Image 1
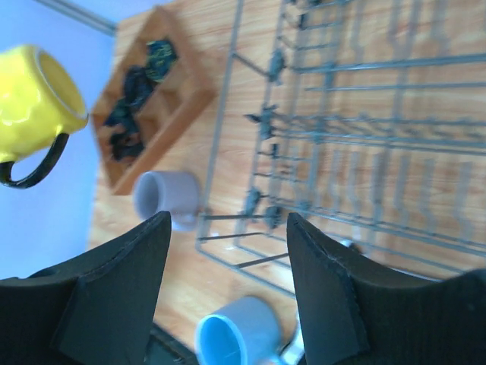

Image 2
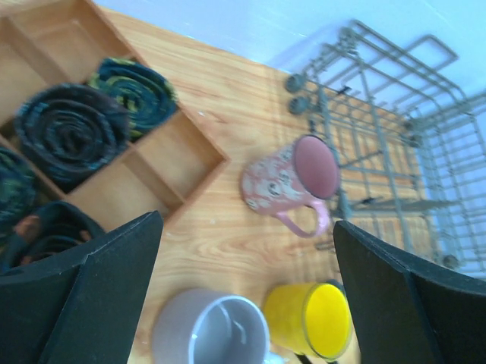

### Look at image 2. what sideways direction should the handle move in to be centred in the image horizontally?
Left.

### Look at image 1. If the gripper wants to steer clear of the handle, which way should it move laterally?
Right.

